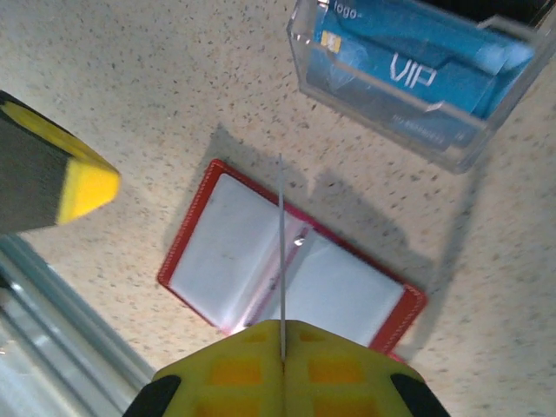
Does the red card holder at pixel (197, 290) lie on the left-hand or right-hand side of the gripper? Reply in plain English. Horizontally, the red card holder at pixel (197, 290) is offset from the gripper to the left.
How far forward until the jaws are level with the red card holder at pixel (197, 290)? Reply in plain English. The approach-axis offset between the TCP and the red card holder at pixel (197, 290) is 4.7 inches.
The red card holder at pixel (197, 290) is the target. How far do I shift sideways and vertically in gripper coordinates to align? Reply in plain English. The sideways and vertical offset from the gripper's axis to the red card holder at pixel (197, 290) is 2.3 inches to the left and 3.2 inches down.
